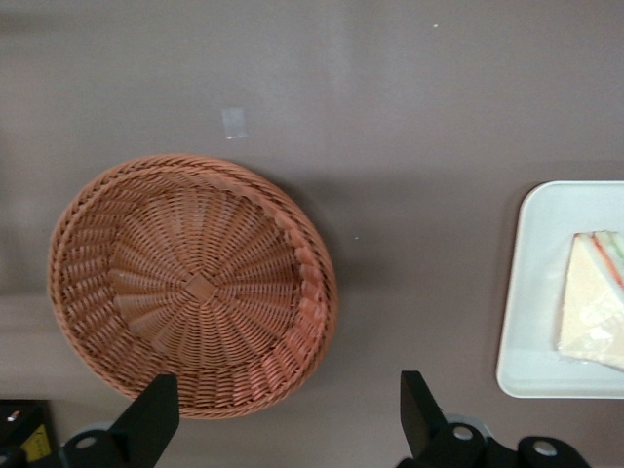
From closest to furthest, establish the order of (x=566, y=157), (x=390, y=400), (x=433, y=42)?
(x=433, y=42)
(x=566, y=157)
(x=390, y=400)

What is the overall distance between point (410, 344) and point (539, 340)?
15.2cm

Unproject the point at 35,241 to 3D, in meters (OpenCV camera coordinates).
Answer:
(-0.322, 0.002, 0.434)

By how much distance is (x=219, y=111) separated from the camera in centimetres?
38.8

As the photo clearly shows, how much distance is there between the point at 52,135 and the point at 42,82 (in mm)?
52

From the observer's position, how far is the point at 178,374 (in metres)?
0.448

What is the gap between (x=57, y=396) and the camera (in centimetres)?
49.4

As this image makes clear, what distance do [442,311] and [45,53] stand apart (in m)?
0.503

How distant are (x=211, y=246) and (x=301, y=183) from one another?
11.9cm

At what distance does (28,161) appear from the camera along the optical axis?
1.337 feet

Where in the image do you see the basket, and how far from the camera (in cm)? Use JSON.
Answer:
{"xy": [195, 292], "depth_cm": 42.4}

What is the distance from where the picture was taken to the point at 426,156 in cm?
39.5

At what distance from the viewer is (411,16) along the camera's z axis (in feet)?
1.178

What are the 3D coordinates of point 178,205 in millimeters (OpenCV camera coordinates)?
(-145, -37, 403)

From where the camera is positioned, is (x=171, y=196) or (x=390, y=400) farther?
(x=390, y=400)

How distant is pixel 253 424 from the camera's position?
49.6cm

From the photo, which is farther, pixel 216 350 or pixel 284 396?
pixel 216 350

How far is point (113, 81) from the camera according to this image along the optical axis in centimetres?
38.2
